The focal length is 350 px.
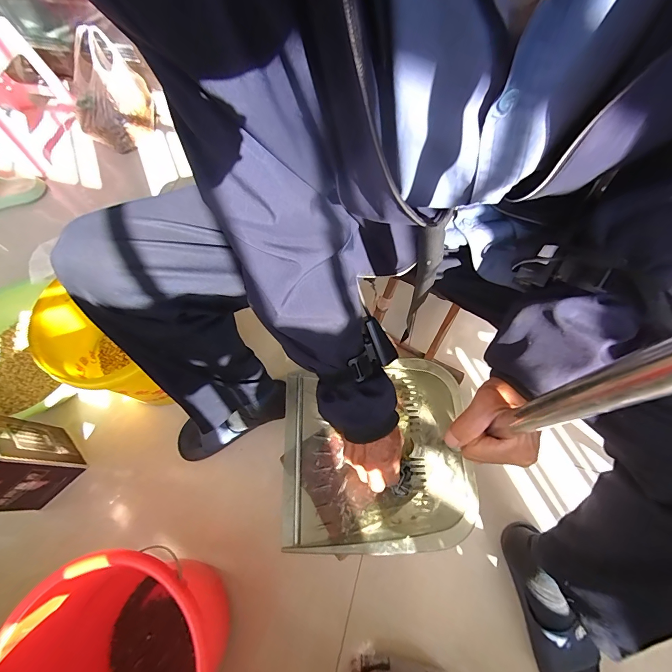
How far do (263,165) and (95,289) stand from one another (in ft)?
0.739

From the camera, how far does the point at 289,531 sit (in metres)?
0.520

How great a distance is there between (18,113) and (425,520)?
5.505 ft

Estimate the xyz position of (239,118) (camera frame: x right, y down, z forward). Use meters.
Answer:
(-0.059, -0.132, 0.213)

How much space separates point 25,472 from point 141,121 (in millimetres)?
1025

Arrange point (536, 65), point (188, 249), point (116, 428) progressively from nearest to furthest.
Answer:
point (536, 65), point (188, 249), point (116, 428)

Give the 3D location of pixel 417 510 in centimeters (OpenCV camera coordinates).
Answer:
(12.1, 26.0, 52.4)

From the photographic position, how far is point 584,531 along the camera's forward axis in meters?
0.466

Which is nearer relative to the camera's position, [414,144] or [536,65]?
[536,65]

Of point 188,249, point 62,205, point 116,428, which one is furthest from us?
point 62,205

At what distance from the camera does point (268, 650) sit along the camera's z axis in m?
0.627

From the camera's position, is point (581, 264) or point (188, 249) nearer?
point (581, 264)

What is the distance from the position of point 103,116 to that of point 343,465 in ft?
4.007

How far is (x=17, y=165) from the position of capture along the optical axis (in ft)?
3.637

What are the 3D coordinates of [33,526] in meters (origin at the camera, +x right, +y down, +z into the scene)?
(-0.606, 0.382, 0.706)

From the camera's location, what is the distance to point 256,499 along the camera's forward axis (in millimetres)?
710

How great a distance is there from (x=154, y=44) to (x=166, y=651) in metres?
0.817

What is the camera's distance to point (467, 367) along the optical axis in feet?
2.633

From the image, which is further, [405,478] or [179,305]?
[405,478]

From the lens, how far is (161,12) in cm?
17.0

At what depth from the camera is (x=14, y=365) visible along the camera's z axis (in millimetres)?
789

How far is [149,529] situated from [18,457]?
0.257 meters

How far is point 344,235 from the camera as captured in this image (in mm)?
349
